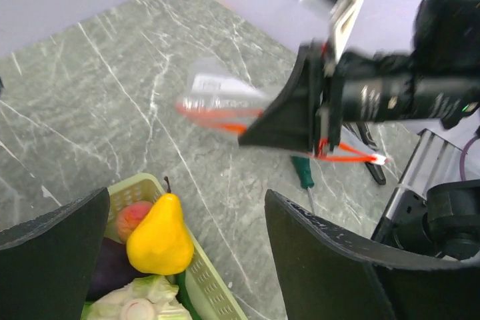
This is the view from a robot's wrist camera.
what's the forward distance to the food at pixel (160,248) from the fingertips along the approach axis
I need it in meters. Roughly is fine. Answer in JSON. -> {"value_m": 0.04}
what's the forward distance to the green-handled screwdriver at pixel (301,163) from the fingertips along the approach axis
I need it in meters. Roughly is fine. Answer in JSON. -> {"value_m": 0.24}
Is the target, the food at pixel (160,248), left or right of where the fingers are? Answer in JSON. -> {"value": "left"}
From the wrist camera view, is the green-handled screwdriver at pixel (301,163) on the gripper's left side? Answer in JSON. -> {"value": false}
